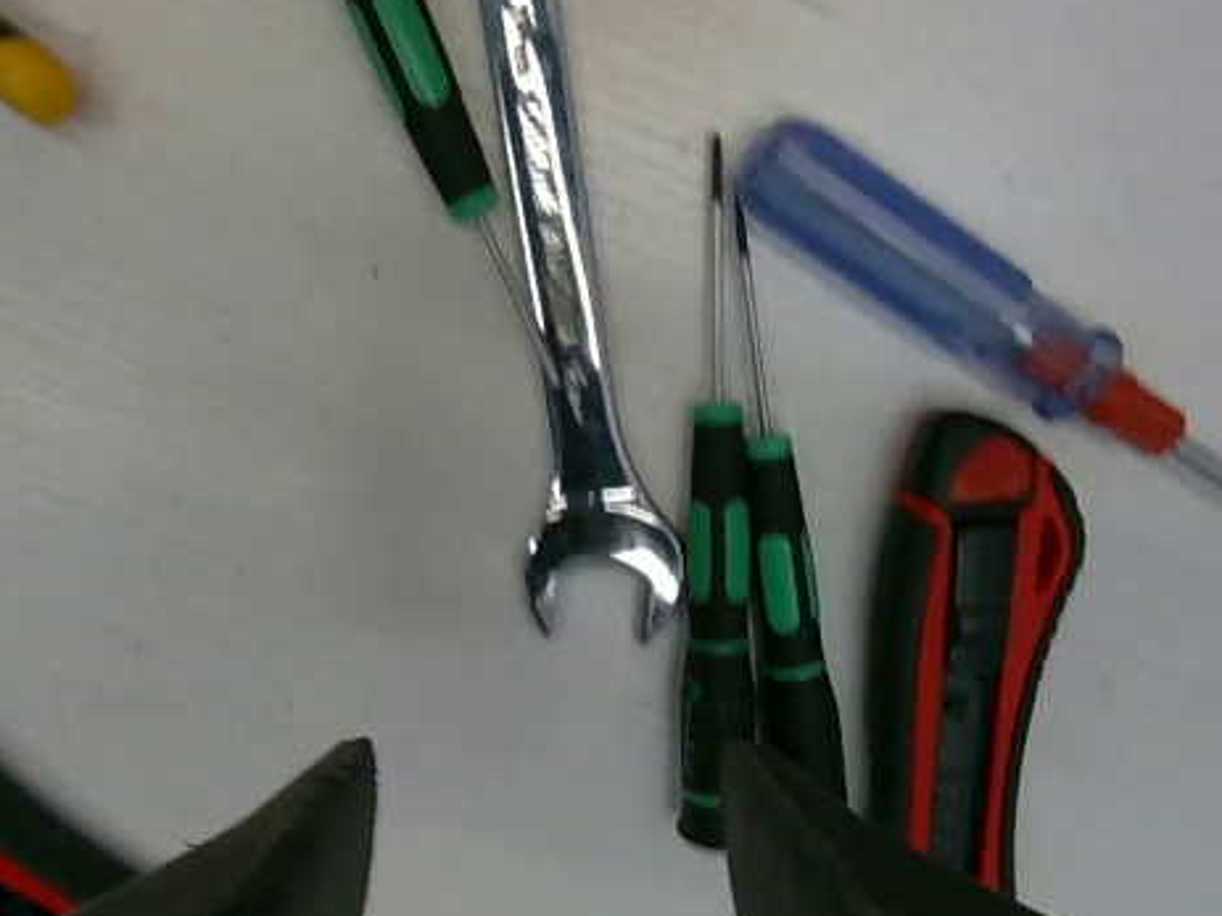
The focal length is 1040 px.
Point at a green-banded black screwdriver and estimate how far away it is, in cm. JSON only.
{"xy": [719, 703], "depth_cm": 21.9}
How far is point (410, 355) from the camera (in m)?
0.202
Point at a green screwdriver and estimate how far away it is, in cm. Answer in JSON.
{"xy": [384, 1], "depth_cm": 17.1}
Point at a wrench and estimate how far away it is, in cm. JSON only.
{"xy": [603, 516], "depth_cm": 21.4}
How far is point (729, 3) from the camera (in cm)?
18.7
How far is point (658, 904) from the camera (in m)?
0.251
